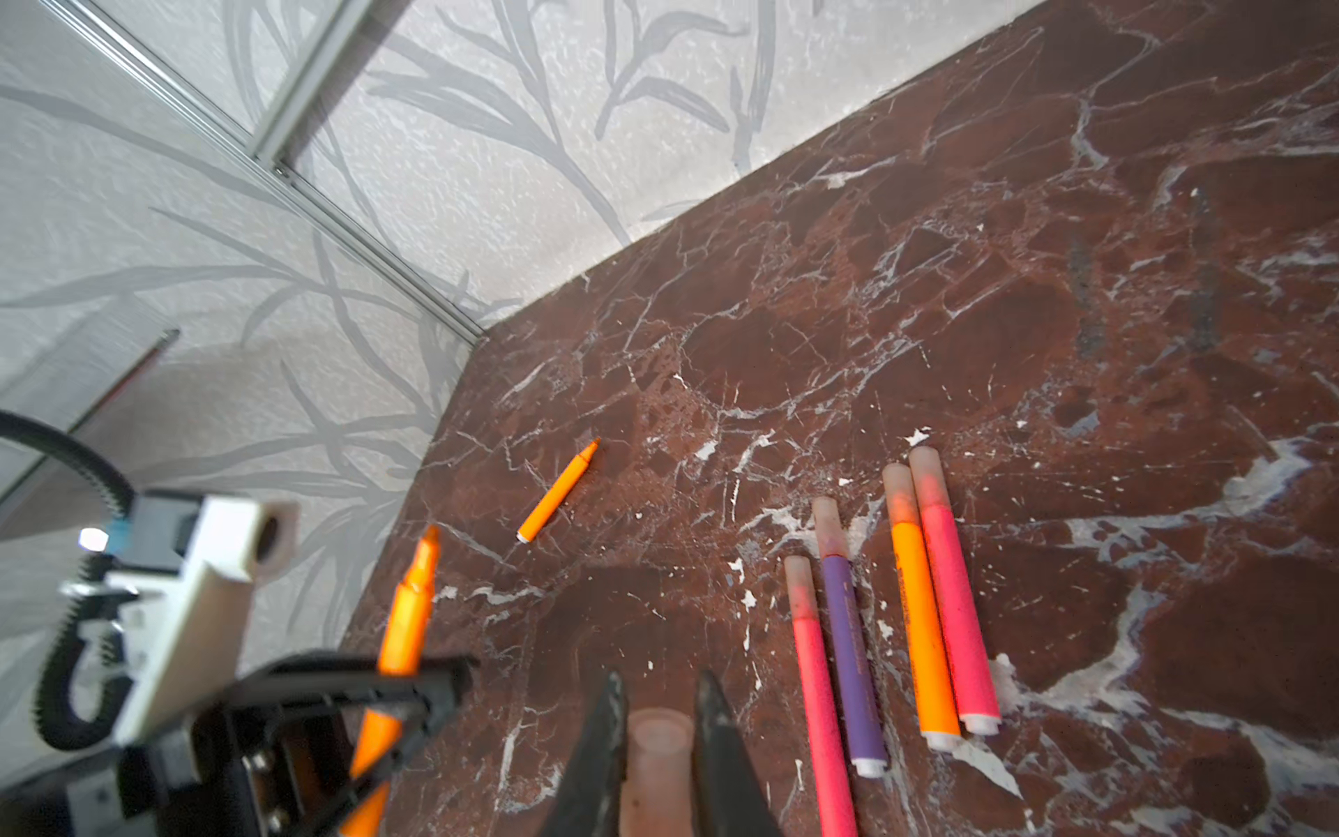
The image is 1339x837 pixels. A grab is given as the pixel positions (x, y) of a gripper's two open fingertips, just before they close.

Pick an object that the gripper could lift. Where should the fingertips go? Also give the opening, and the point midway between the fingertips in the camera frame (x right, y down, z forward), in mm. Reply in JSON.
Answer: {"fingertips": [[881, 586], [997, 578]], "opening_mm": 54, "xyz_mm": [148, 78, 245]}

